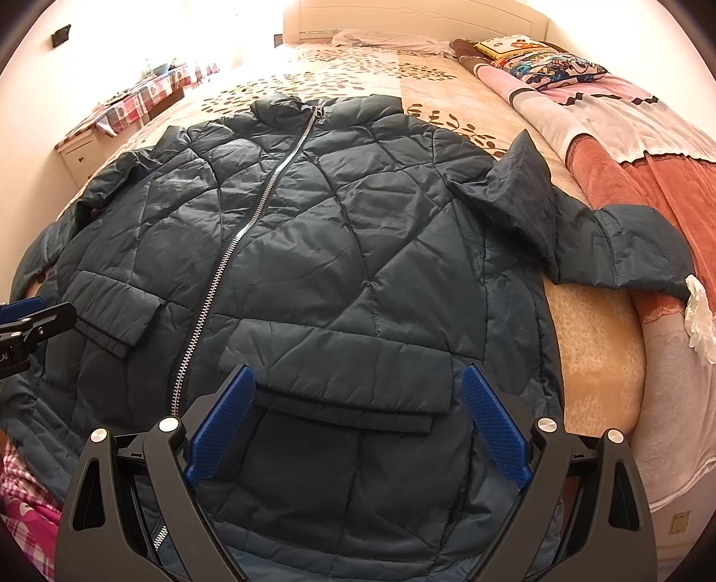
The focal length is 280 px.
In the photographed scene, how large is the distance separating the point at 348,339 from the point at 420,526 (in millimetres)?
133

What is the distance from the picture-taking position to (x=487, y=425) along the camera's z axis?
84mm

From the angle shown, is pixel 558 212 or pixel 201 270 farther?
pixel 558 212

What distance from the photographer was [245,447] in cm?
15.0

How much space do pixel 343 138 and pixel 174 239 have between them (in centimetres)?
25.1

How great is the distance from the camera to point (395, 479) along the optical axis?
13.8 cm

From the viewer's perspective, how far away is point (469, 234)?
0.808ft

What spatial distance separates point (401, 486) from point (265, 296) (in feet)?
0.506

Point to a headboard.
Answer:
(404, 16)

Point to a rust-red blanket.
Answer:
(637, 187)

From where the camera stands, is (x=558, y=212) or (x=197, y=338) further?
(x=558, y=212)

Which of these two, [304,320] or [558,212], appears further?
[558,212]

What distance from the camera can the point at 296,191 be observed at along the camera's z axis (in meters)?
0.270

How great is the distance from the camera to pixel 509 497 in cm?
12.2

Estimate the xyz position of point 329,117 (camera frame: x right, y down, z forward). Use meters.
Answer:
(-0.042, -0.261, 0.362)

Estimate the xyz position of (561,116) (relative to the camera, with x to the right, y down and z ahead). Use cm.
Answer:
(44.3, -38.1, 39.7)

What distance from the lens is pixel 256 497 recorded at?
0.135 m

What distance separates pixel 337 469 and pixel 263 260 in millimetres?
158

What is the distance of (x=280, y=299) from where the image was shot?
0.617 ft

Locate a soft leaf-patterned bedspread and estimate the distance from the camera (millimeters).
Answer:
(359,66), 712 millimeters
